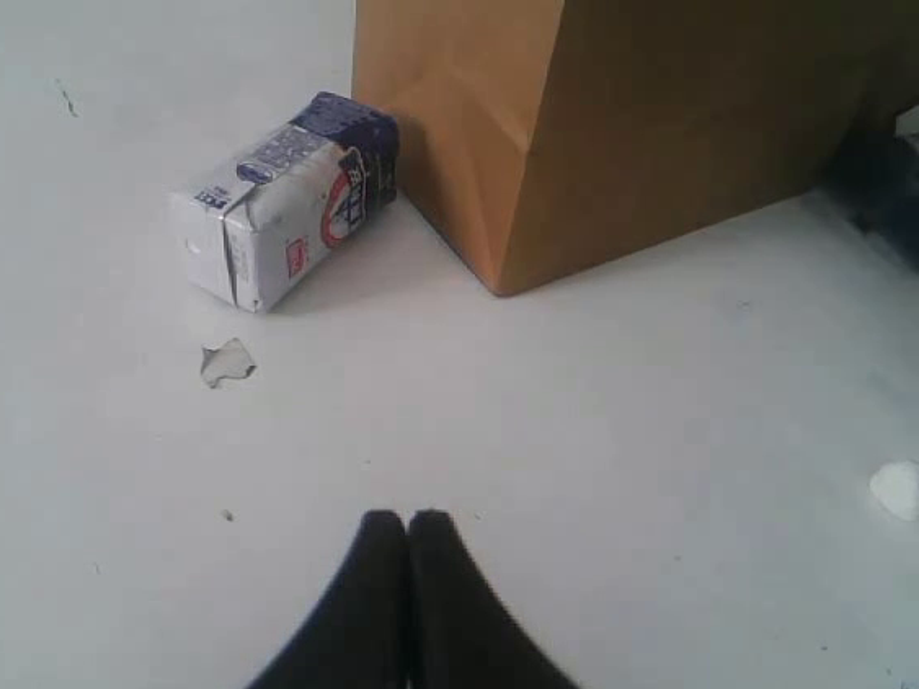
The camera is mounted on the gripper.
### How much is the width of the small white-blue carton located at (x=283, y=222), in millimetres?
Something like 53 mm.

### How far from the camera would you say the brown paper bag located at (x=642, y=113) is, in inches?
Around 12.0 in.

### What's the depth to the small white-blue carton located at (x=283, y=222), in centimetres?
It's about 30.6 cm away.

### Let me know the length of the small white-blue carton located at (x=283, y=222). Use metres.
Estimated 0.109 m.

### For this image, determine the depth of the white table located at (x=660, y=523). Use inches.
Looks like 10.7 in.

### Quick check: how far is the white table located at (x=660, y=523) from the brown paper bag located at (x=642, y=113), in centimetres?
15.1 cm or so.

